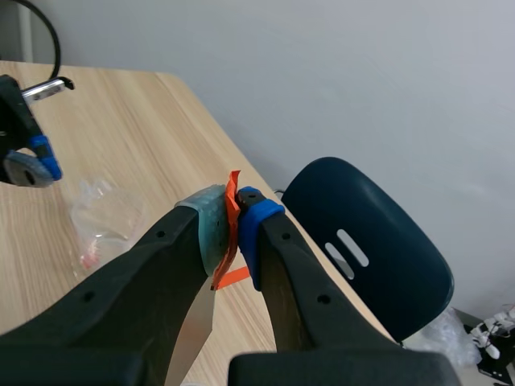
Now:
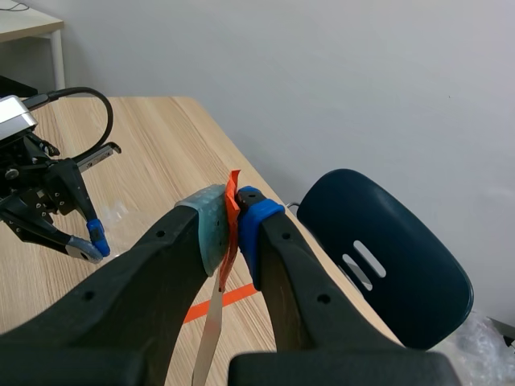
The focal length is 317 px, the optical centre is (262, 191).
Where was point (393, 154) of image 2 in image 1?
[376, 147]
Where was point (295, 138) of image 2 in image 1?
[280, 125]
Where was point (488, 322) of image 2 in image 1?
[451, 312]
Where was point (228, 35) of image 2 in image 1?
[216, 12]
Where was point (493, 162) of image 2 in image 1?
[469, 160]
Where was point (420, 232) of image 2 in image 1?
[404, 223]
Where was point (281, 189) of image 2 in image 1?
[262, 176]
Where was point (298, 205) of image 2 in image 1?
[282, 192]
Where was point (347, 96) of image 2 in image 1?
[334, 85]
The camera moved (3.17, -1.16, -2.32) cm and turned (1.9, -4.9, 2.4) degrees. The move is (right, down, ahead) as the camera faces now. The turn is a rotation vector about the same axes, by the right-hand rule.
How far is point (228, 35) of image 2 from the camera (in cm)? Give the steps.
Match in image 1: (216, 12)
Lens distortion: small
Without the rotation = (216, 12) rotated by (-1.9, 4.9, -2.4) degrees = (237, 29)
Parallax in x = 237 - 228 = 9 px, too small to triangulate
Depth by eye ≈ 104.8 cm
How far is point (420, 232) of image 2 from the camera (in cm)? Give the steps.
Match in image 1: (404, 223)
Lens distortion: small
Without the rotation = (404, 223) rotated by (-1.9, 4.9, -2.4) degrees = (440, 228)
Parallax in x = 440 - 420 = 20 px
Pixels from centre = 440 - 262 = 178 px
Depth = (focal length · move right - pixels from centre · move ahead) / parallax = (317 · 3.17 - 178 · (-2.32)) / 20 = (1004.89 - (-412.96)) / 20 = 1417.85 / 20 = 70.9 cm
